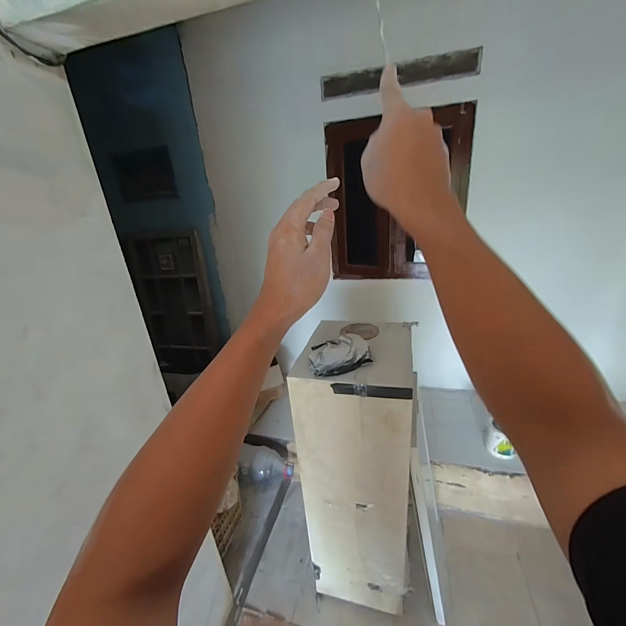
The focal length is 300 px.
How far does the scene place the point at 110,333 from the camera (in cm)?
86.4

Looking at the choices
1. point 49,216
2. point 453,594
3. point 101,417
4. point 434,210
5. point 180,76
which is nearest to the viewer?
point 434,210

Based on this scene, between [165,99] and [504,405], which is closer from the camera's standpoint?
[504,405]

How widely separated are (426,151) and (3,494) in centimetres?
101.7

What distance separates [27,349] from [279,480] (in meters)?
1.70

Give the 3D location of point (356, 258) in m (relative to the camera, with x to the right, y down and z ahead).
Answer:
(0.320, -0.404, 2.229)

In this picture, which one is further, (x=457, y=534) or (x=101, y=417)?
(x=457, y=534)

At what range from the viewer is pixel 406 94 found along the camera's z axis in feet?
6.14

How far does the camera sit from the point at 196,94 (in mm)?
2056

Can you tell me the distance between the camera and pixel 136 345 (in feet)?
3.08

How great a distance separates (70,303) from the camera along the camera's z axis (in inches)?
29.77

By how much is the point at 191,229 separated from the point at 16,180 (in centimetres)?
187.3

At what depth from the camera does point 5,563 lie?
63.7 cm

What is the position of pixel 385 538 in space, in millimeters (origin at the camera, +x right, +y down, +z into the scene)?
(308, 964, 1278)

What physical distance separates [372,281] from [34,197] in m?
1.91

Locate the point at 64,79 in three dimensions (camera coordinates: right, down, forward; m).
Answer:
(-0.581, -0.546, 0.699)

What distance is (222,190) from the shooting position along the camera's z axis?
2.34 meters

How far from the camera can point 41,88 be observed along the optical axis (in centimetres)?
66.0

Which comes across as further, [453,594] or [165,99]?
[165,99]

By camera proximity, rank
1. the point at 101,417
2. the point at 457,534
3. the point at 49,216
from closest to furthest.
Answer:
the point at 49,216 → the point at 101,417 → the point at 457,534

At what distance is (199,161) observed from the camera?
224.3cm

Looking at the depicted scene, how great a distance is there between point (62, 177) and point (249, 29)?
5.925 ft

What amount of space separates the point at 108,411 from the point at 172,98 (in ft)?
7.02
